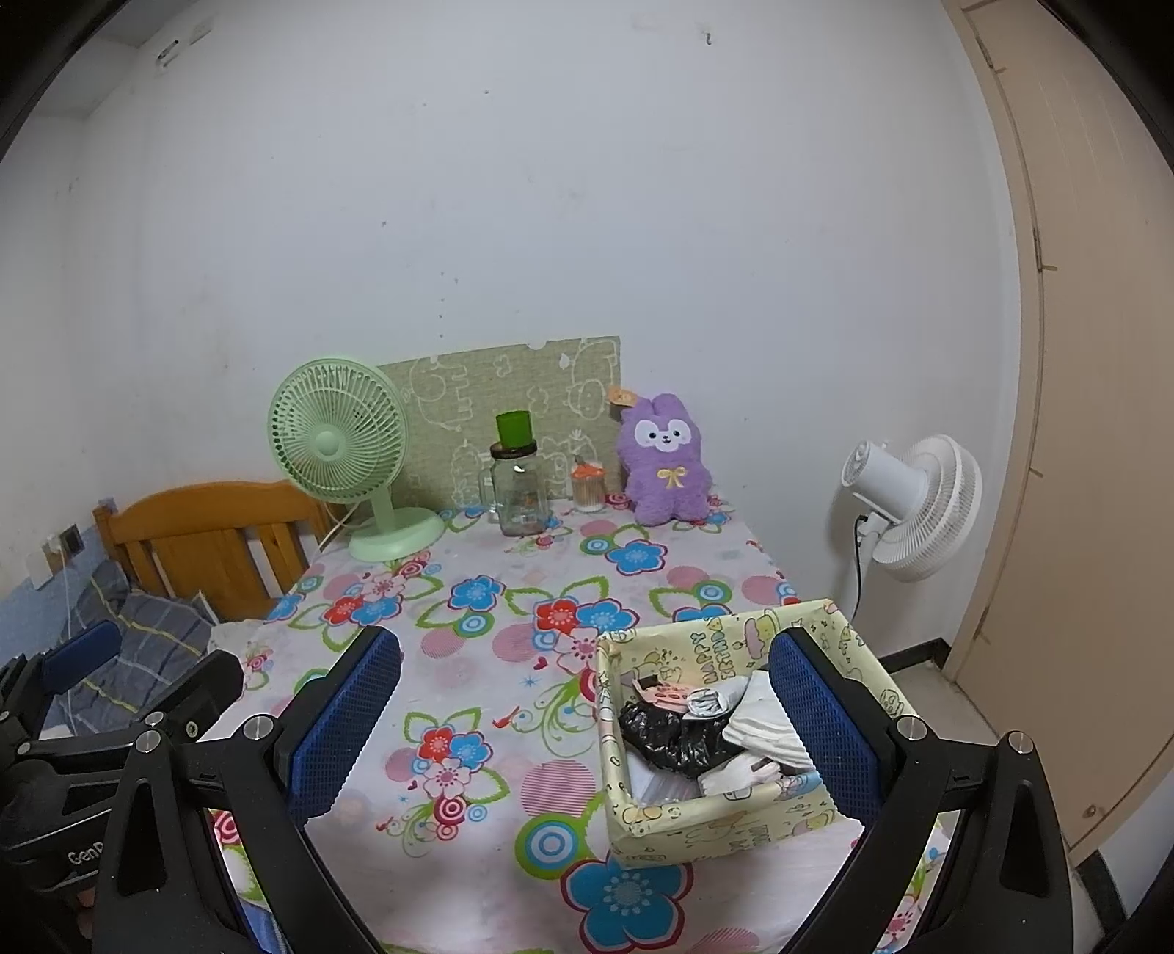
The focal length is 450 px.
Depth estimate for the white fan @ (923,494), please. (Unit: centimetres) ~64.1 centimetres.
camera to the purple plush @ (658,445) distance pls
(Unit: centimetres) ~69.4 centimetres.
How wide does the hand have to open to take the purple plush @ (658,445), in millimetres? ~120 millimetres.
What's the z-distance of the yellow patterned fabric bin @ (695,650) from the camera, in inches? ~12.9 inches.
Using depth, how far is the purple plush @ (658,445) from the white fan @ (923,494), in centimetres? ~49.9 centimetres.
